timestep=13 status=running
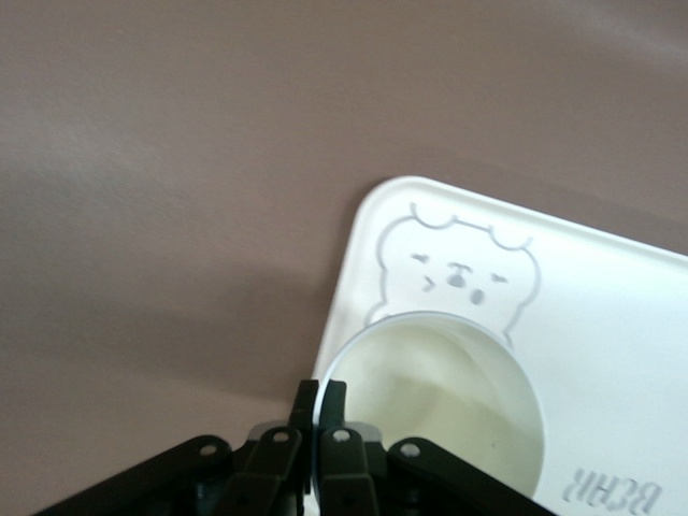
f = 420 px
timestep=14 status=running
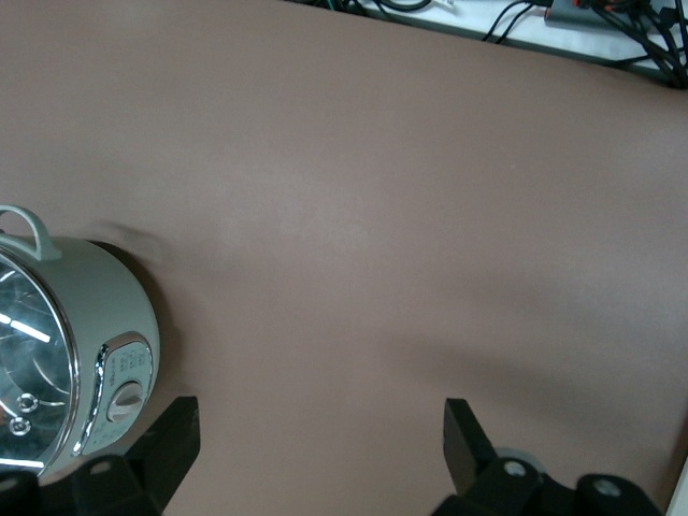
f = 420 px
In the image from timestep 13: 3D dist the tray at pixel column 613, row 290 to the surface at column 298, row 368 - 8.0 inches
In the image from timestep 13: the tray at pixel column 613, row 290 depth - 10.3 inches
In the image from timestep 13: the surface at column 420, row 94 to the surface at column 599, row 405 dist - 8.9 inches
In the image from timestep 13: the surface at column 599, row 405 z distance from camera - 10.4 inches
